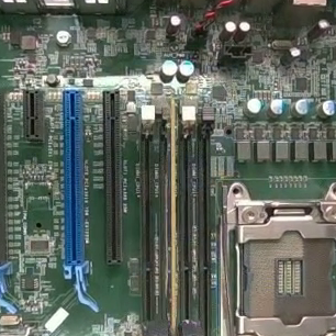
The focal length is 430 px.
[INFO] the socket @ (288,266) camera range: 236 mm
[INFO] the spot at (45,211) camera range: 227 mm
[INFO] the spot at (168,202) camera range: 232 mm
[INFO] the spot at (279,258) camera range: 236 mm
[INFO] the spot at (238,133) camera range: 239 mm
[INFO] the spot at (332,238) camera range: 239 mm
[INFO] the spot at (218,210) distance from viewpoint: 236 mm
